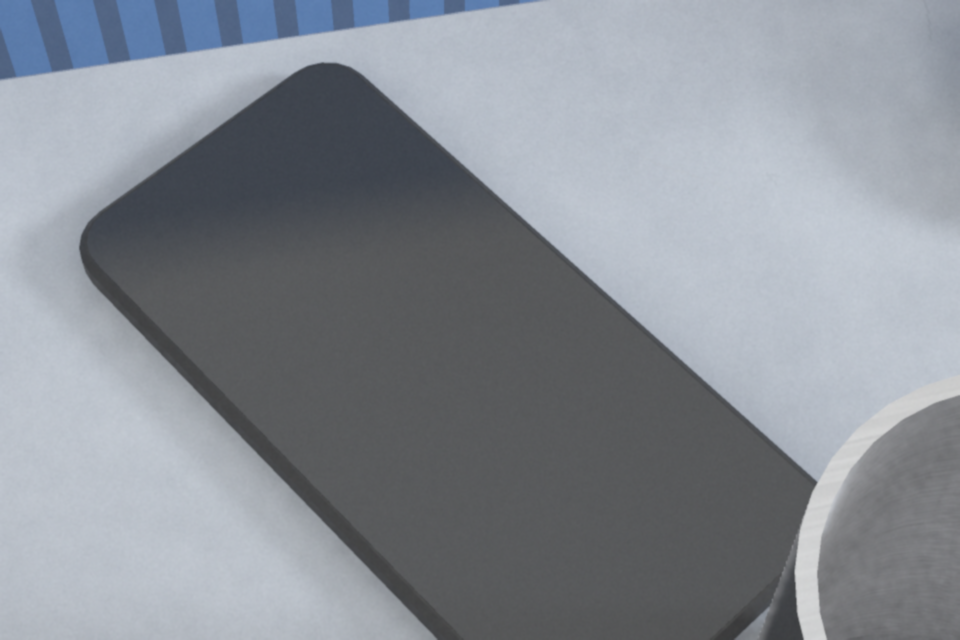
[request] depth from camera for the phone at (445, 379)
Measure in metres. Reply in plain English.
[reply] The distance from the camera to the phone at (445, 379) is 0.391 m.
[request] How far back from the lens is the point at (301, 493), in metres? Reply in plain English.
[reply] The point at (301, 493) has a depth from the camera of 0.382 m.
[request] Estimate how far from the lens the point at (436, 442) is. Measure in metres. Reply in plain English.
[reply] Seen from the camera, the point at (436, 442) lies at a depth of 0.384 m.
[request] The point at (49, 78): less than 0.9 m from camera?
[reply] Yep
